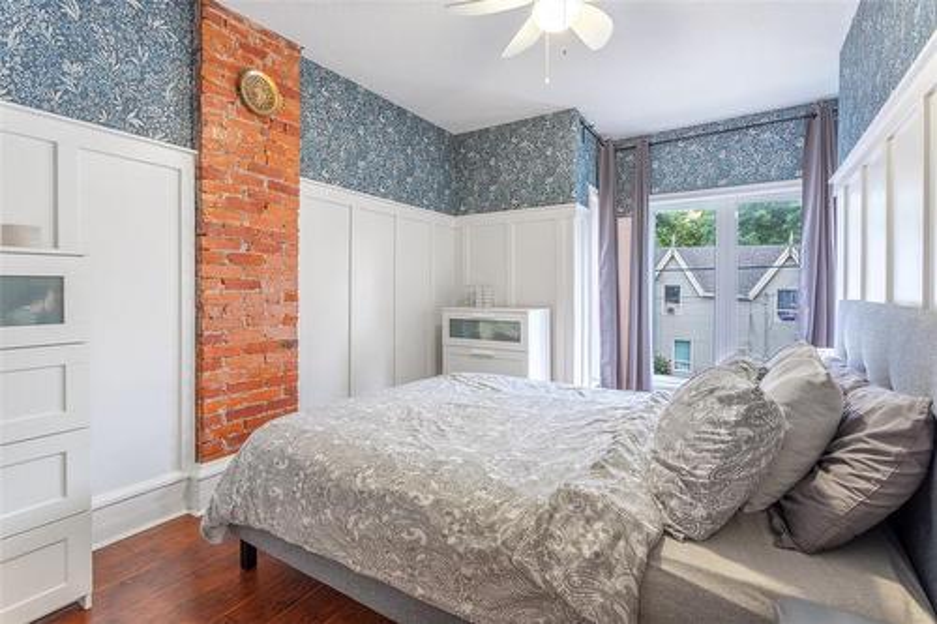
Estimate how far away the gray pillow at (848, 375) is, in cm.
163.8
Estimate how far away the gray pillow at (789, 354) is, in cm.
166.7
